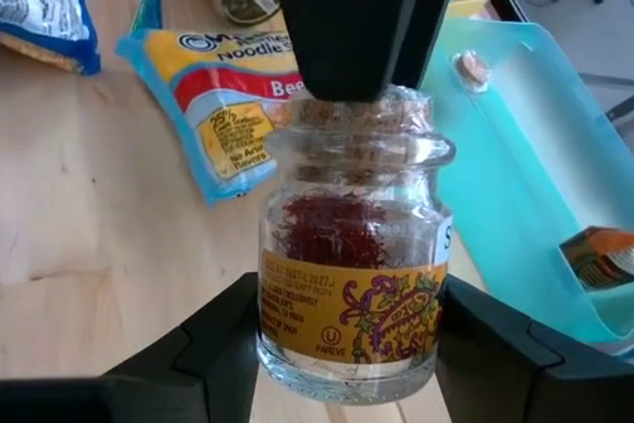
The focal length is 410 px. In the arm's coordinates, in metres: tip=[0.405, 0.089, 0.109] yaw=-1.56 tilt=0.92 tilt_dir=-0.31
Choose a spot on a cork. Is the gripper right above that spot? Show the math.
Cork: at (351, 115)
Going straight down, the gripper lands at: (350, 293)
Error right in the picture ≈ -0.021 m
Error up in the picture ≈ 0.017 m
Picture right, in the arm's axes = (cos(yaw), sin(yaw)) = (cos(-1.56), sin(-1.56)) = (0.011, -1.000)
Picture up, in the arm's axes = (-sin(yaw), cos(yaw)) = (1.000, 0.011)
Move = error right · picture right + error up · picture up = -0.021 · (0.011, -1.000) + 0.017 · (1.000, 0.011) = (0.017, 0.021) m
New position = tip + move = (0.405, 0.089) + (0.017, 0.021) = (0.422, 0.110) m
Distance to move = √(0.017² + 0.021²) = 0.027 m
Lined up (within 0.02 m)? 0.027 ≥ 0.02, so no
